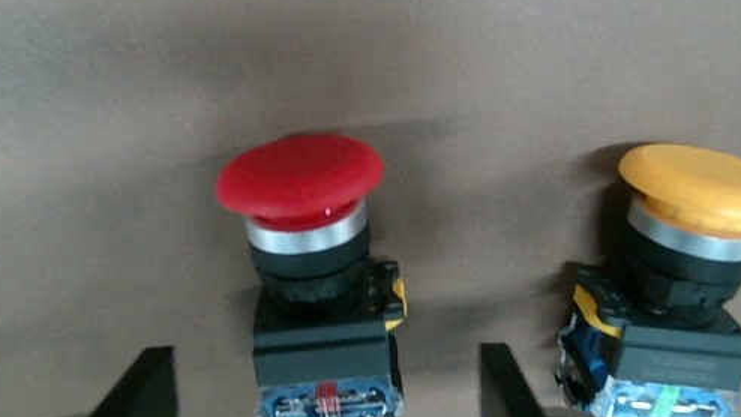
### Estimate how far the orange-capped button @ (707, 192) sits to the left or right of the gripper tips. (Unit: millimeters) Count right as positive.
88

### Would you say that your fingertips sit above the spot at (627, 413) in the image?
yes

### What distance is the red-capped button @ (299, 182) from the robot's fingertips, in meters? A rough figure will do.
0.06

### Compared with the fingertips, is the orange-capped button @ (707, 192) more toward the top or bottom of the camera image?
top

